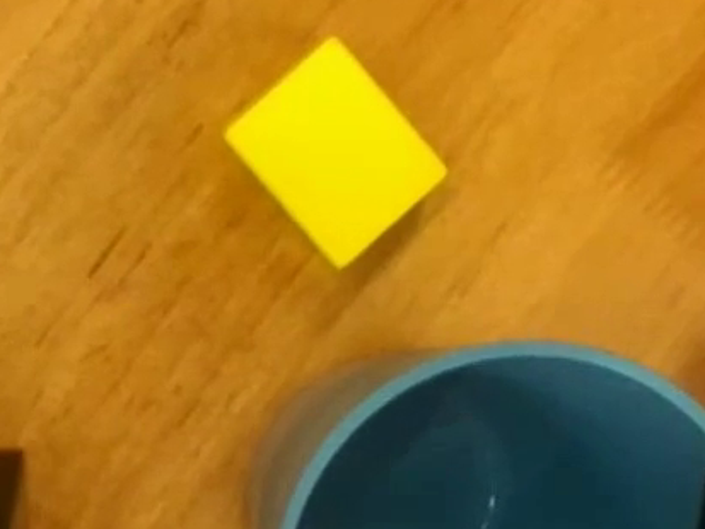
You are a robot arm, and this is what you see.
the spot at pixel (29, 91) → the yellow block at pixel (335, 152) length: 66 millimetres
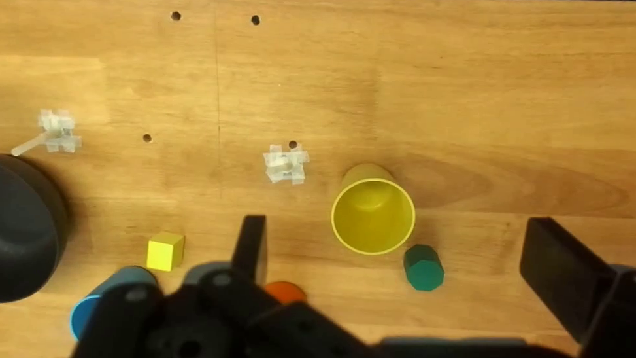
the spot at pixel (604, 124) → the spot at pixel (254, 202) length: 374 millimetres
